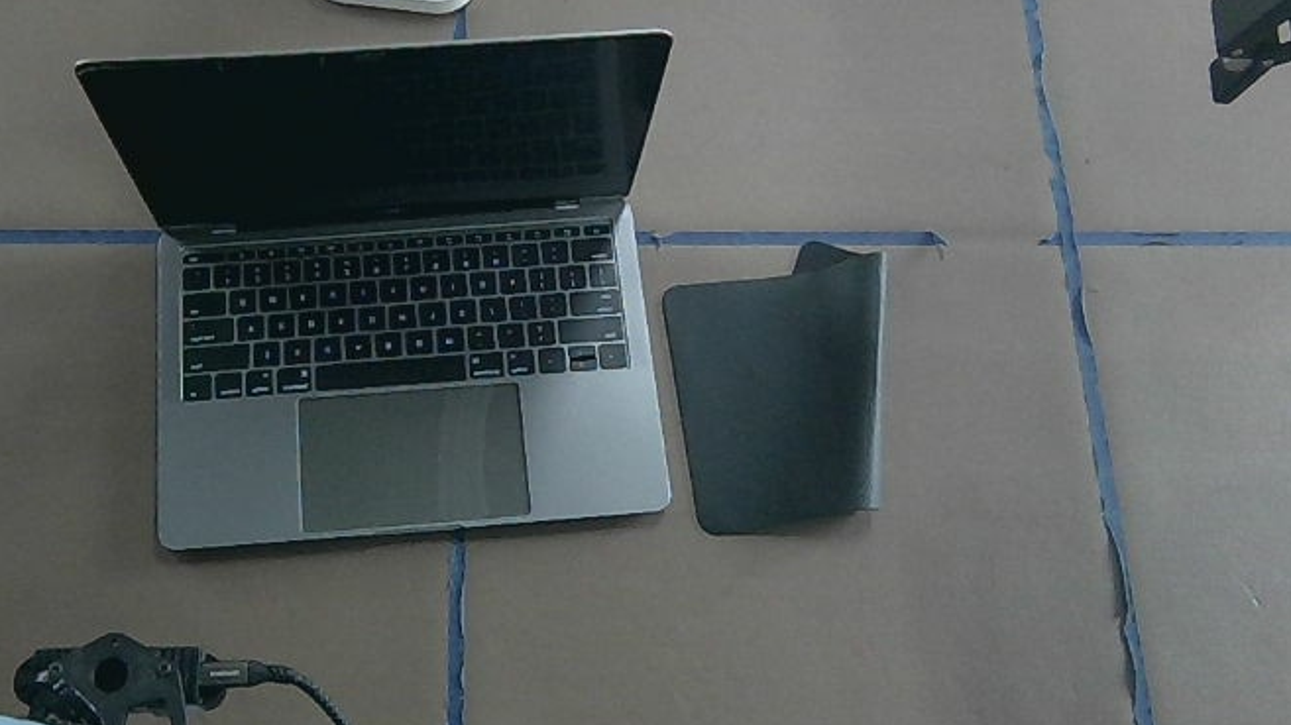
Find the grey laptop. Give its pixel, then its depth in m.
(450, 242), 0.888 m
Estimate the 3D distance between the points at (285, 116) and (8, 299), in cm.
21.4
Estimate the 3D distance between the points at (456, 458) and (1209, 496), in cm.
46.0
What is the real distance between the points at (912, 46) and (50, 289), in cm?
60.3
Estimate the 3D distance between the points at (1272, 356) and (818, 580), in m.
0.332
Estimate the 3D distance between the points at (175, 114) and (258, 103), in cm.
5.4
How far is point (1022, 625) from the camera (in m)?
0.815
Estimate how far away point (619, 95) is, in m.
0.898
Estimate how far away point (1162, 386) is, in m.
0.861
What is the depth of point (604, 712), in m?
0.791
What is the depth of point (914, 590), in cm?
82.1
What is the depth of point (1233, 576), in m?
0.823
